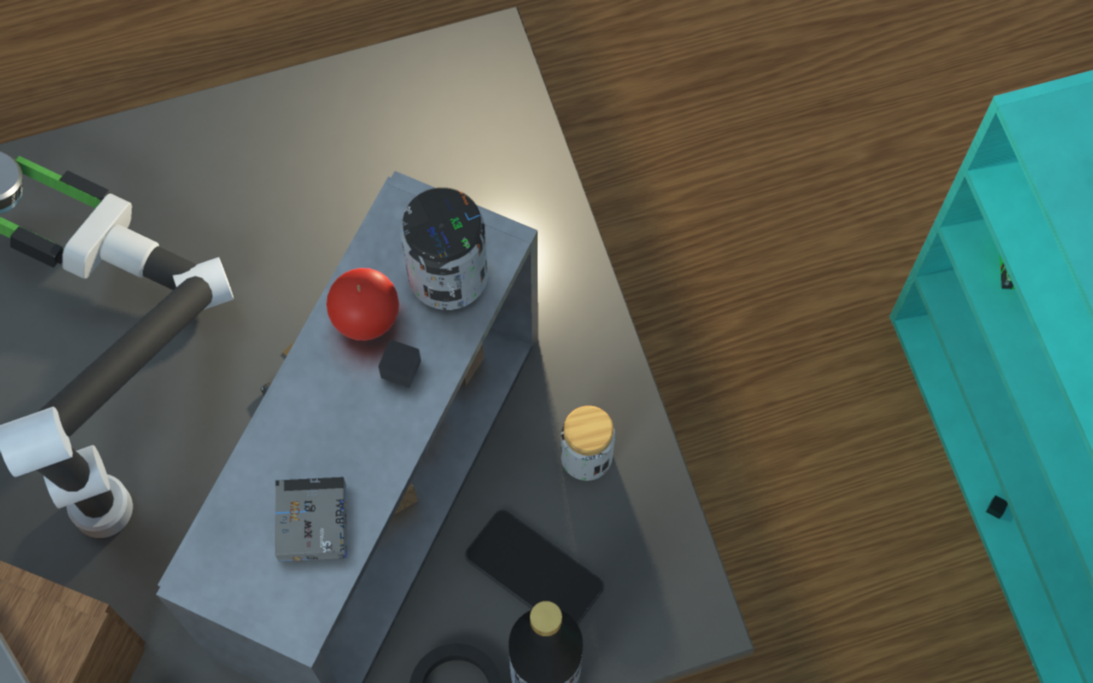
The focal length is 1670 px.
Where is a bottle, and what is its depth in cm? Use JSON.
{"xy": [546, 646], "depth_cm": 164.2}
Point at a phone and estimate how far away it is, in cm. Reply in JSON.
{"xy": [532, 567], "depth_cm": 191.3}
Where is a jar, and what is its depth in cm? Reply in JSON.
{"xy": [445, 248], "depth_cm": 161.4}
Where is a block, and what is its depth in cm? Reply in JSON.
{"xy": [400, 363], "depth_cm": 166.9}
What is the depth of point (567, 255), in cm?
207.7
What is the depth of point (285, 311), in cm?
204.6
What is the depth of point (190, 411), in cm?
199.5
